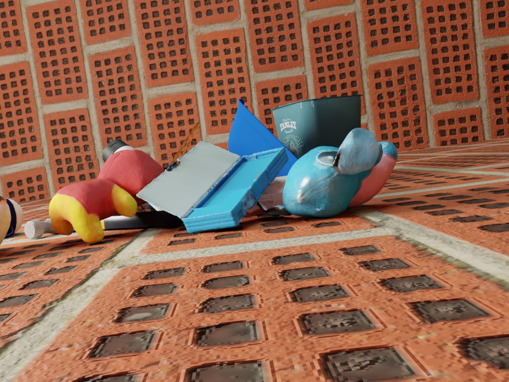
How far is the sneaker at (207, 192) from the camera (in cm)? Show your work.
Edge pixels: (153, 207), (243, 160)
Real size across the line of sight ≈ 22.6 cm
Apparent size = √((243 − 153)² + (207 − 160)²) = 102 px
Focal length ≈ 490 px
Distance = focal length × real size / apparent size = 490 × 22.6 / 102 = 108.6 cm
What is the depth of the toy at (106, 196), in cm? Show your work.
Edge pixels: (56, 232), (152, 158)
Real size across the line of sight ≈ 20.6 cm
Apparent size = √((152 − 56)² + (232 − 158)²) = 121 px
Distance = focal length × real size / apparent size = 490 × 20.6 / 121 = 83.4 cm
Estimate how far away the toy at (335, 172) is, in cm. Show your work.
Edge pixels: (260, 212), (395, 147)
Real size across the line of sight ≈ 22.3 cm
Apparent size = √((395 − 260)² + (212 − 147)²) = 150 px
Distance = focal length × real size / apparent size = 490 × 22.3 / 150 = 72.8 cm
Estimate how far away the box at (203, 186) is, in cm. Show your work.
Edge pixels: (137, 196), (287, 156)
Real size across the line of sight ≈ 25.8 cm
Apparent size = √((287 − 137)² + (196 − 156)²) = 155 px
Distance = focal length × real size / apparent size = 490 × 25.8 / 155 = 81.6 cm
